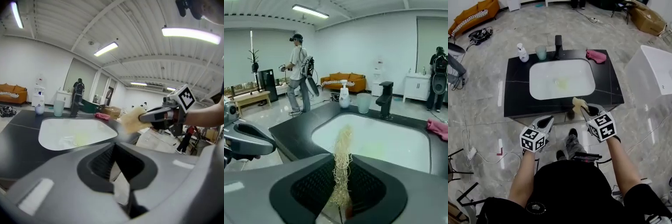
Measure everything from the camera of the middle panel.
In this photo, of the spot at pixel (353,73) and the cup at (364,103), the one closer to the camera is the cup at (364,103).
Seen from the camera, the spot at pixel (257,30) lies at a depth of 2.70 meters.
The camera's distance to the spot at pixel (387,35) comes out to 2.68 meters.
Comparing how far the spot at pixel (386,150) and the spot at pixel (330,79) are from the camera, the nearer is the spot at pixel (386,150).
Seen from the camera, the spot at pixel (335,22) lies at a depth of 3.41 meters.
The scene depth at the spot at pixel (340,80) is 4.08 meters.
The spot at pixel (330,79) and the cup at (364,103) sit about 4.08 meters from each other.
